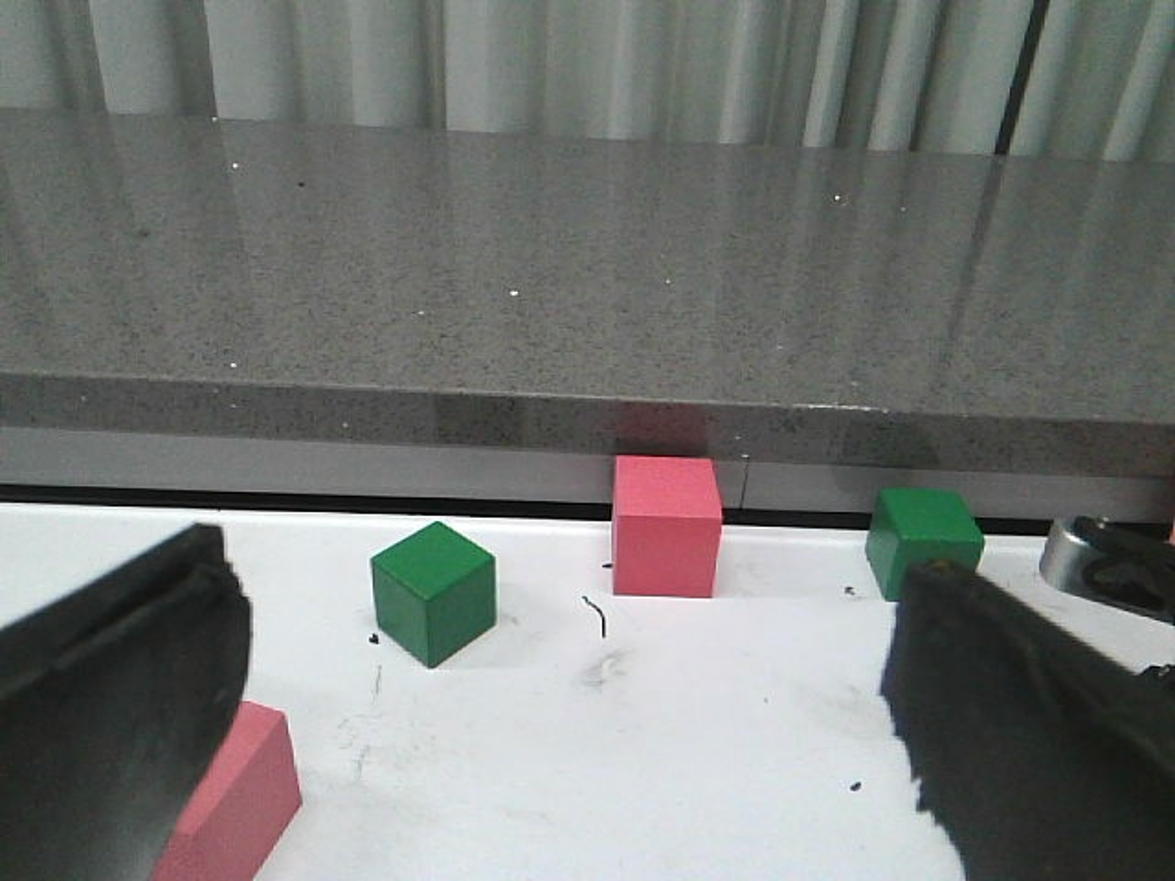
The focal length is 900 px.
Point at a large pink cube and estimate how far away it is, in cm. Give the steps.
Location: (667, 503)
Endpoints: (664, 596), (669, 458)
Apparent size = sqrt((669 - 664)**2 + (596 - 458)**2) = 138 px
Actual size ~ 8.2 cm
Distance from the camera = focal length * actual size / apparent size = 900 * 8.2 / 138 = 53.5 cm
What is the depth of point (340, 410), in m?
0.55
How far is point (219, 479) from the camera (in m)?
0.59
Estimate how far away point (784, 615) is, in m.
0.52
